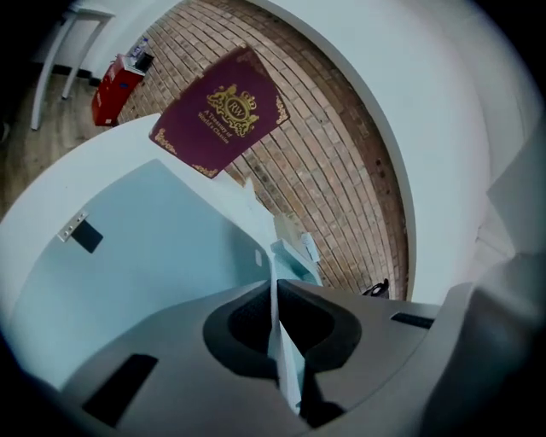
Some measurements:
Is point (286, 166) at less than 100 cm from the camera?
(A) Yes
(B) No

A

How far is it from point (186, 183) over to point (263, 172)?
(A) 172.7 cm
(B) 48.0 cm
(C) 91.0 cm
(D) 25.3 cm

B

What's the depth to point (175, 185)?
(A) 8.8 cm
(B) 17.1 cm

B

